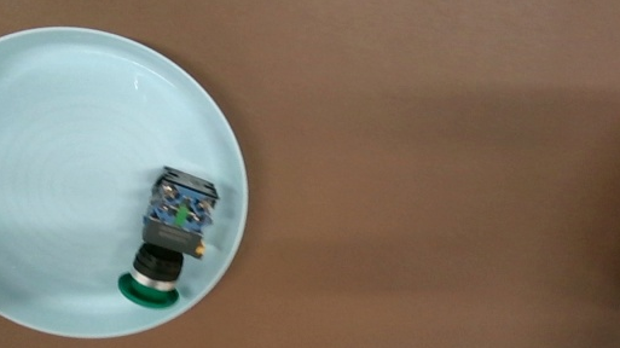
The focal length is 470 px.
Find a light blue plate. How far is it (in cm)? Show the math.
Position in the image: (44, 138)
Opposite edges: (76, 29), (76, 336)
Apparent size = 336 - 29 = 307 px
Actual size: about 18.5 cm
Distance = focal length * actual size / apparent size = 470 * 18.5 / 307 = 28.3 cm
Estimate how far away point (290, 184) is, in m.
0.298
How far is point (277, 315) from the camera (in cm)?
33.4
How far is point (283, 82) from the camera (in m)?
0.274
